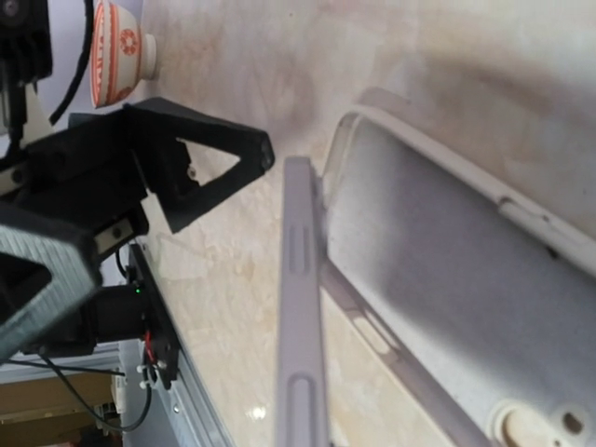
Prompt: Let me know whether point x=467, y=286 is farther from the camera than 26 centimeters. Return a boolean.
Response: false

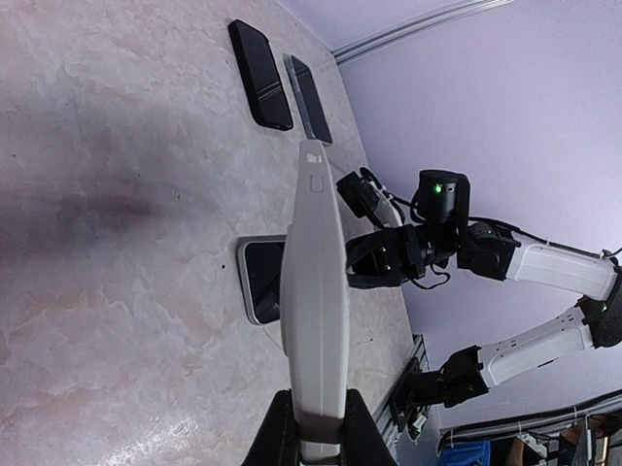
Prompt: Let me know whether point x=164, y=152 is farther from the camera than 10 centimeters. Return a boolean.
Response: true

